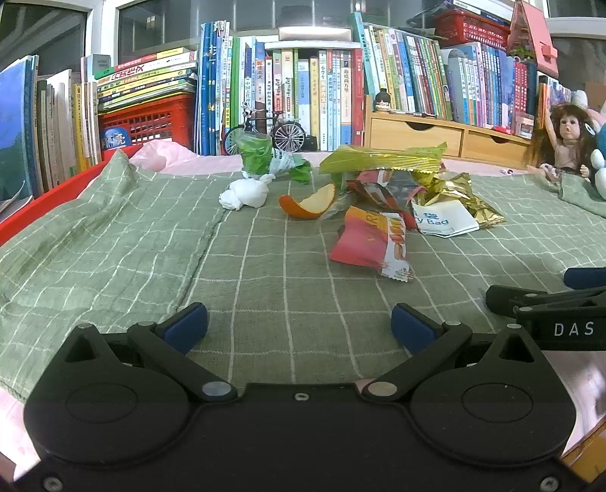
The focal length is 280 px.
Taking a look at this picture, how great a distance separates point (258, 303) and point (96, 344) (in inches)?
4.11

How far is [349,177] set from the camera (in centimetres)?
28.2

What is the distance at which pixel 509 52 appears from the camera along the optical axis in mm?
499

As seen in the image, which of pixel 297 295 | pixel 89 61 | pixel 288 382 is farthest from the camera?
pixel 89 61

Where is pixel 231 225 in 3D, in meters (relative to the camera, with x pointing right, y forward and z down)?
(-0.064, 0.254, -0.012)

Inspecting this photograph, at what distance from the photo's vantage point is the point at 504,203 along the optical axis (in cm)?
31.6

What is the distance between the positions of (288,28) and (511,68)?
23.19 inches

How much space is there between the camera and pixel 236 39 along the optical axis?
18.33 inches

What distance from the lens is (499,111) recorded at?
0.556m

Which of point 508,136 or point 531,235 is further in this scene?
point 508,136

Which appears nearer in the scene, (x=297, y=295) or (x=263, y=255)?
(x=297, y=295)

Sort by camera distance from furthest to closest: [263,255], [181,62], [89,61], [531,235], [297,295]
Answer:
[89,61] > [181,62] > [531,235] > [263,255] > [297,295]

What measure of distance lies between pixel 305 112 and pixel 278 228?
42.3 centimetres

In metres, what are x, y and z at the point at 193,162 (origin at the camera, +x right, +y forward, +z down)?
(-0.203, 0.493, -0.143)

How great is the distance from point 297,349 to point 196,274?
0.094m

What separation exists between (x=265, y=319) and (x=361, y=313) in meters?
0.055

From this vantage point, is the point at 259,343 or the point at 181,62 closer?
the point at 259,343

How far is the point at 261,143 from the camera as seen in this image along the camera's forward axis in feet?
1.027

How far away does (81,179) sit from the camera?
1.014 ft

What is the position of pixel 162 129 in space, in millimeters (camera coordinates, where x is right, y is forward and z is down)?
(-284, 500, -224)

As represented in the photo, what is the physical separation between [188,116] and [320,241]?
447mm

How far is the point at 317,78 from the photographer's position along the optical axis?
0.541m

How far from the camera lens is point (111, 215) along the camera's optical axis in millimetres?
258
